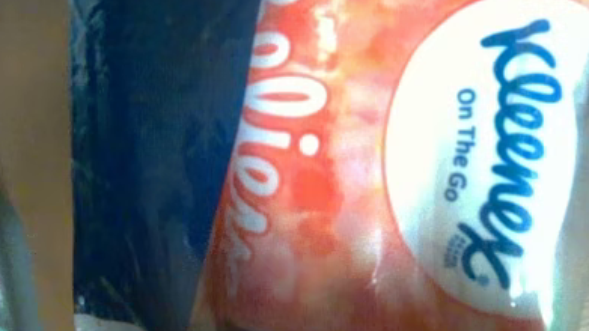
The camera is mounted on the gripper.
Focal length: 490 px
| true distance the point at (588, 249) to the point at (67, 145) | 32.3cm |
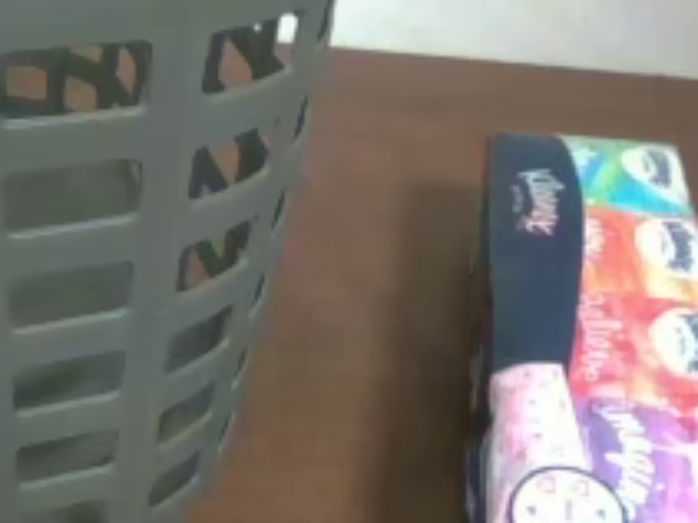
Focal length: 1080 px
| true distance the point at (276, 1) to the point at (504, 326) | 16.7cm |
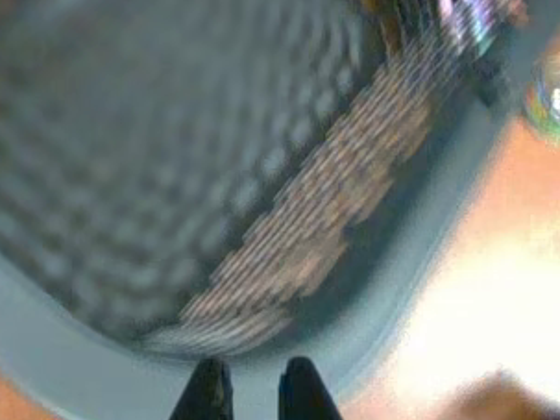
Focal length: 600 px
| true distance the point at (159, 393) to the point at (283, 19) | 41.8cm |
